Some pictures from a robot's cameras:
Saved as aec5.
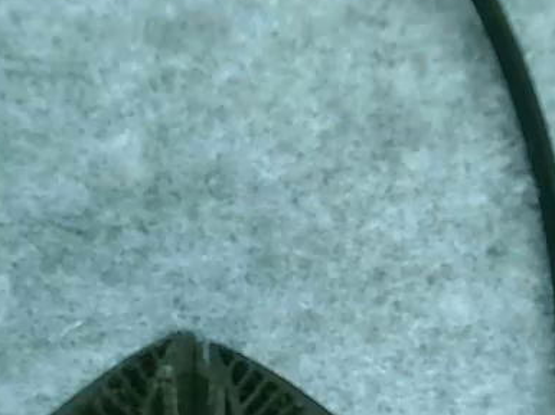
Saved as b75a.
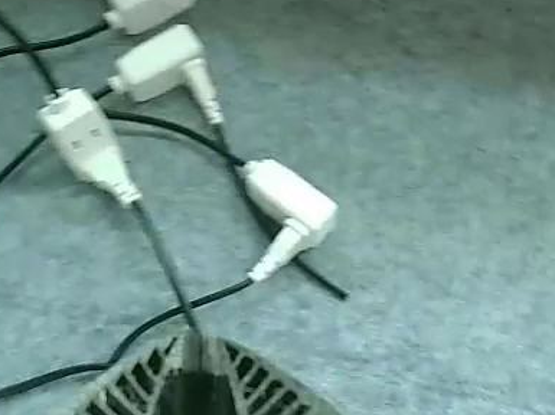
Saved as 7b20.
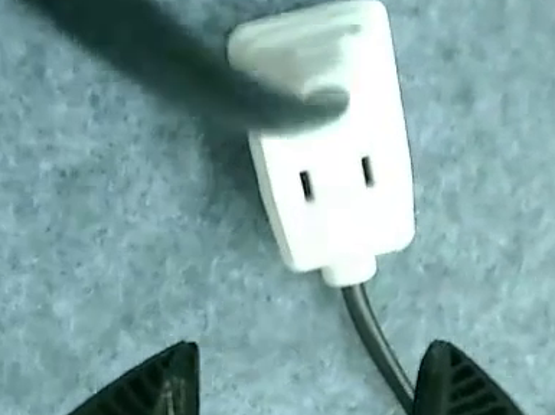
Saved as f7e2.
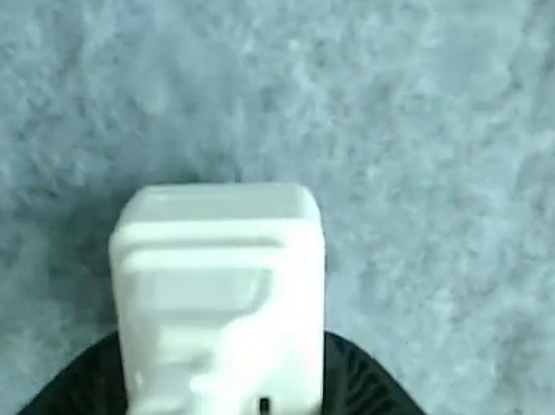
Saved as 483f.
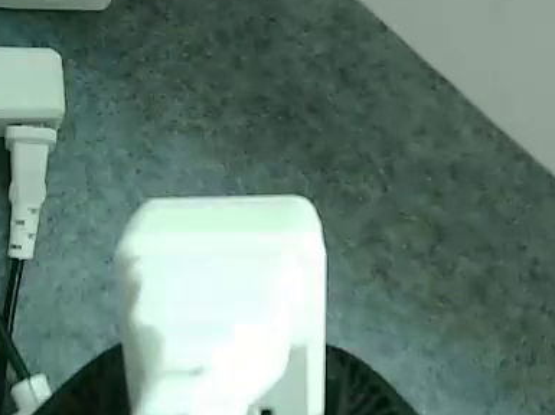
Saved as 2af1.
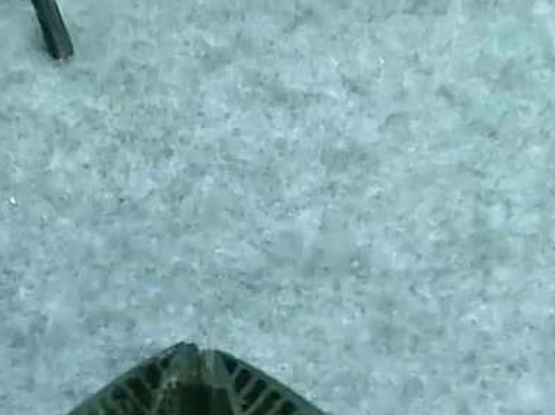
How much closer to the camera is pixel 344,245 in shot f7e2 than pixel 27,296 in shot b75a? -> 21.7 cm.
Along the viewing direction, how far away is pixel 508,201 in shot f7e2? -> 13.0 cm.
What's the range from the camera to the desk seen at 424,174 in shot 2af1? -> 15.7 cm.
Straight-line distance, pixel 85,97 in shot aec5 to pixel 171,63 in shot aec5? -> 1.5 cm.
